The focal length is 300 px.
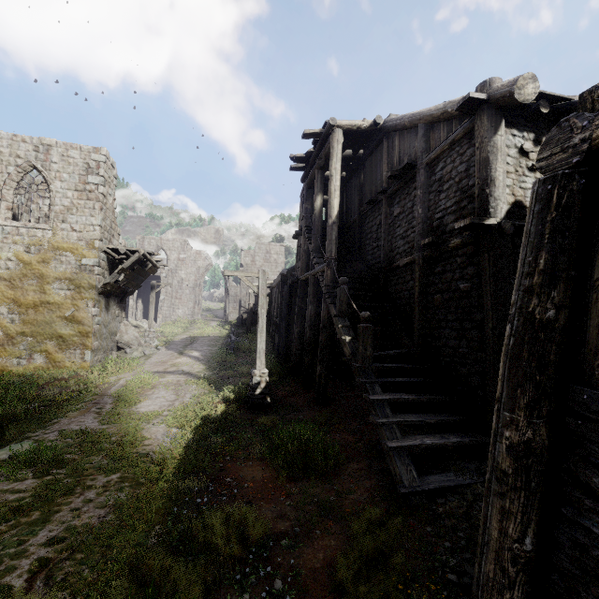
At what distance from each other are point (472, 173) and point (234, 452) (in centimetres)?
867

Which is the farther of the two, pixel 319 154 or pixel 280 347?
pixel 280 347

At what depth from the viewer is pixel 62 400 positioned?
10.7 metres

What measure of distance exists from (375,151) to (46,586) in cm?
1469

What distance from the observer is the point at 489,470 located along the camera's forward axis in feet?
10.4

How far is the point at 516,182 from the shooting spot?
6695 millimetres

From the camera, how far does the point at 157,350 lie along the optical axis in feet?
64.7

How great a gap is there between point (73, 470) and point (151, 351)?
14.2 metres

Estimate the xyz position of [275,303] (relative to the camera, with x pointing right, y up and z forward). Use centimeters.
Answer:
(-198, -35, 2483)

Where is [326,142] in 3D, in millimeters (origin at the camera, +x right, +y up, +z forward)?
(1152, 6768, 12930)

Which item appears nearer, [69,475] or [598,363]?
[598,363]

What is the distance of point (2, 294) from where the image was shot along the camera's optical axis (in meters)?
13.9

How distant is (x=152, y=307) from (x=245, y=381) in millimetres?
12610

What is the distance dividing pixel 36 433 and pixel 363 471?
797 centimetres

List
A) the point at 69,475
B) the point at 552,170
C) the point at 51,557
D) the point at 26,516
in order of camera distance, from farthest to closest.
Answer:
1. the point at 69,475
2. the point at 26,516
3. the point at 51,557
4. the point at 552,170

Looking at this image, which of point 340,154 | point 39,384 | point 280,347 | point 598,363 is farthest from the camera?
point 280,347

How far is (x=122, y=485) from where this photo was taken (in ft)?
17.7

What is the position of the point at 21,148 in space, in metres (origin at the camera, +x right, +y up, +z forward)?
(-13.41, 7.30, 14.47)

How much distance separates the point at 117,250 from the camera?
16562 millimetres

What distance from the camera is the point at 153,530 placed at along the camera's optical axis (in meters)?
4.42

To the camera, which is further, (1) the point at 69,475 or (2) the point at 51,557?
(1) the point at 69,475

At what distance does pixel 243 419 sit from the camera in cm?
920

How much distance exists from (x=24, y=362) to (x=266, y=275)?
41.6ft
